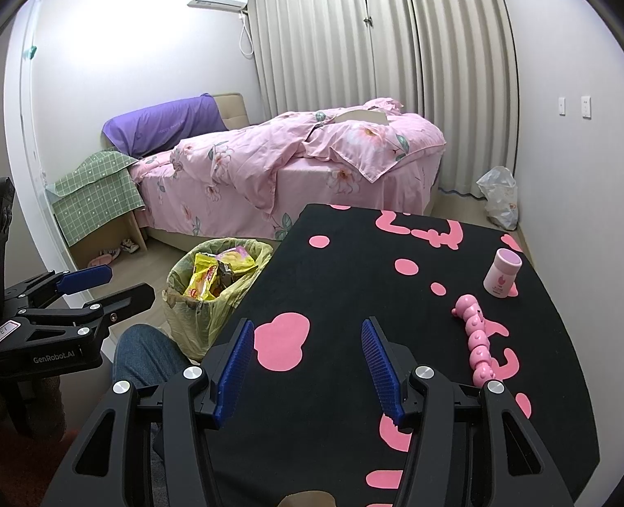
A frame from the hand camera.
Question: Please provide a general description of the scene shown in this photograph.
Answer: The photo shows a bedroom with a bed in pink floral bedding set before pale, pleated curtains. In the foreground, black gripper jaws with blue tips are positioned near a black surface with pink markings, on which a small container and a segmented pink object rest. A lined bin holding colourful wrappers stands to the left of that surface.

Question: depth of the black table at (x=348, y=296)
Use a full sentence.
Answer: The distance between the lens and the black table at (x=348, y=296) is 353 millimetres.

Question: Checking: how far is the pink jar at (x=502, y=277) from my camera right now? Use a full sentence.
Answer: In camera coordinates, the pink jar at (x=502, y=277) has a depth of 317 millimetres.

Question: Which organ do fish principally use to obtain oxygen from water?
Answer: Their gills

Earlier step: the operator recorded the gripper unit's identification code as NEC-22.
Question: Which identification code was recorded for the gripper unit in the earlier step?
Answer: The recorded identification code was NEC-22.

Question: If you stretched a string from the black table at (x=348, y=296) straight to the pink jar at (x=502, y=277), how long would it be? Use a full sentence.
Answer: As the crow flies, the black table at (x=348, y=296) to the pink jar at (x=502, y=277) is 255 millimetres.

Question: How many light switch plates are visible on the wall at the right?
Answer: Two switch plates

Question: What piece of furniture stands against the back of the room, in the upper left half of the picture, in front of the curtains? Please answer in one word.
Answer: Bed

